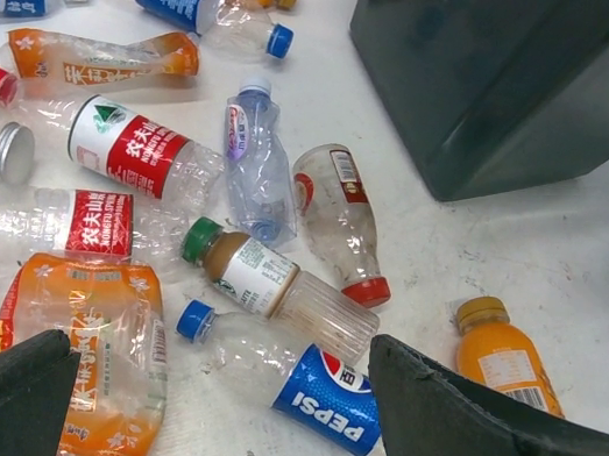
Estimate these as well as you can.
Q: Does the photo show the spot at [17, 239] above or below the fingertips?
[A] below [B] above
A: [B] above
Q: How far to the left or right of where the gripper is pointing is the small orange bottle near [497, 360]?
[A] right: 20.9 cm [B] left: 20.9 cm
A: [A] right: 20.9 cm
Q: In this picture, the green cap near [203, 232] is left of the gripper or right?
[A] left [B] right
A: [A] left
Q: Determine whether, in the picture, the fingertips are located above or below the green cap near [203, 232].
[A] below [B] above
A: [A] below
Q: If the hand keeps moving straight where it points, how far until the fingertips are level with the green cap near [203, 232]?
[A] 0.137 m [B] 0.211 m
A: [B] 0.211 m
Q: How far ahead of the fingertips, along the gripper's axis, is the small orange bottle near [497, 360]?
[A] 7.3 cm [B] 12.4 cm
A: [B] 12.4 cm
